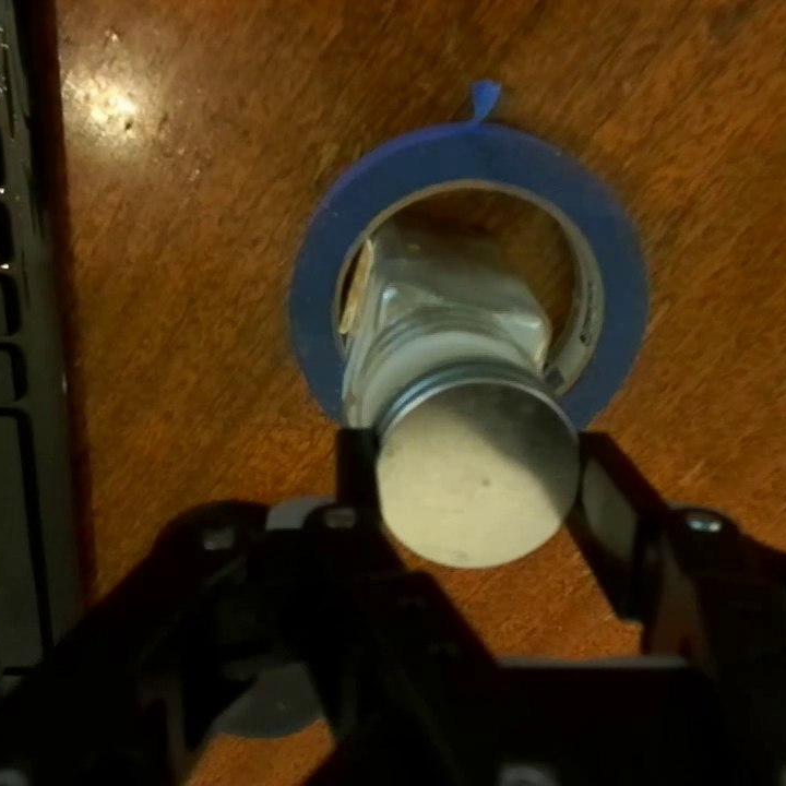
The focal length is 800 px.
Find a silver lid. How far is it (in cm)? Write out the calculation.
Position in the image: (479, 440)
Edges: (478, 364), (478, 567)
Apparent size = 567 - 364 = 203 px
True size ≈ 4.4 cm
Depth = focal length × true size / apparent size = 800 × 4.4 / 203 = 17.3 cm
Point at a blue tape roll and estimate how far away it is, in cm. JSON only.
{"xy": [475, 154], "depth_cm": 22.3}
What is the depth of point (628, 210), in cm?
25.0
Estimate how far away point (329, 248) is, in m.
0.24
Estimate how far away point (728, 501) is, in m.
0.29
